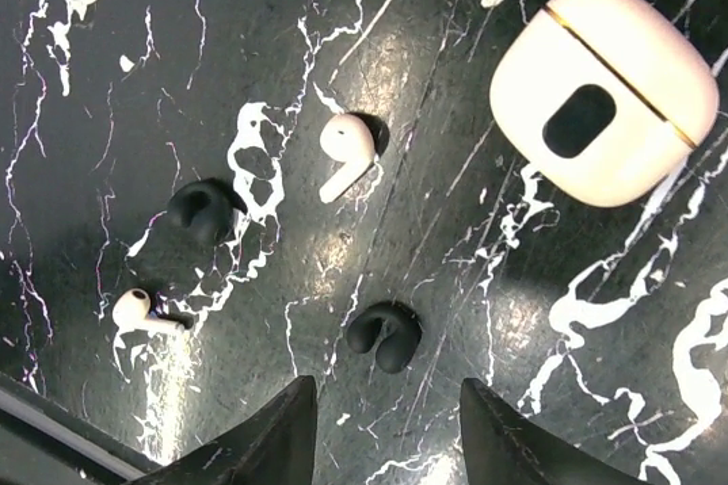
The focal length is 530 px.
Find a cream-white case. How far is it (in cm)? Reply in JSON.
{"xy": [602, 91], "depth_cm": 12.9}
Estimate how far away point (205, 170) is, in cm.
20.5
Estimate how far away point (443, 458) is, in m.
0.222
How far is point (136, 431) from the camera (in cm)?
28.4
